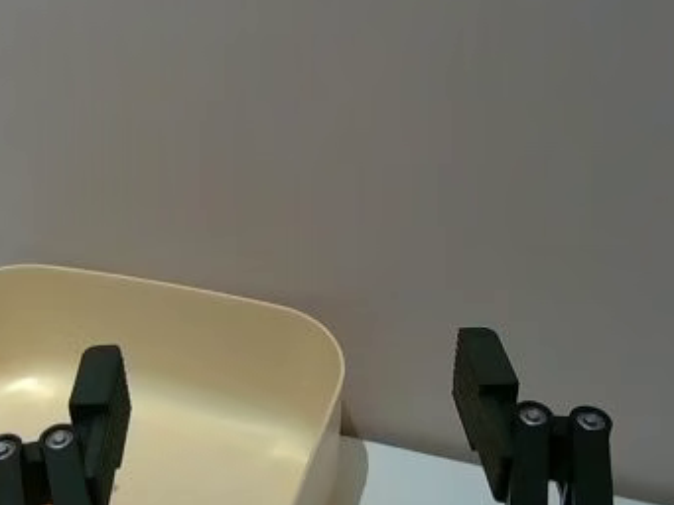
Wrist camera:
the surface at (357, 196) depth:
38 cm
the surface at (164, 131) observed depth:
39 cm
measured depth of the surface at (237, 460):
44 cm
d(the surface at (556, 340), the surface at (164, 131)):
22 cm
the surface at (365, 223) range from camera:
39 cm
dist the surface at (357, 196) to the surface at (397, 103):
5 cm
